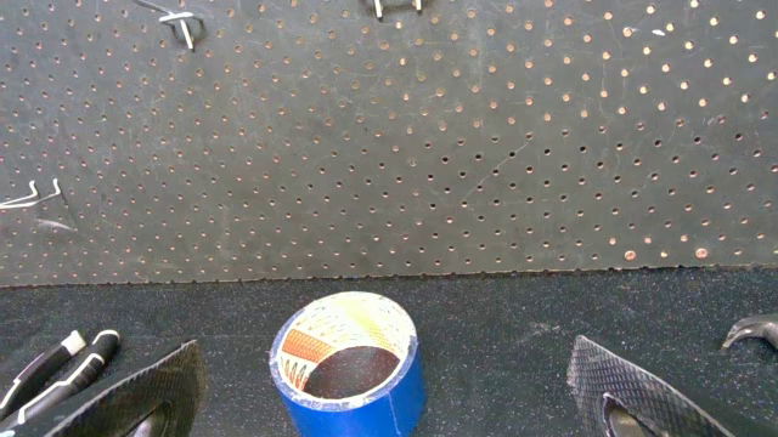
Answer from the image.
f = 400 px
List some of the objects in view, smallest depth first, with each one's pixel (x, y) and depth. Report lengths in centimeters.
- blue tape roll: [327, 324], 28.3 cm
- black marker: [29, 381], 30.3 cm
- black marker: [103, 347], 32.9 cm

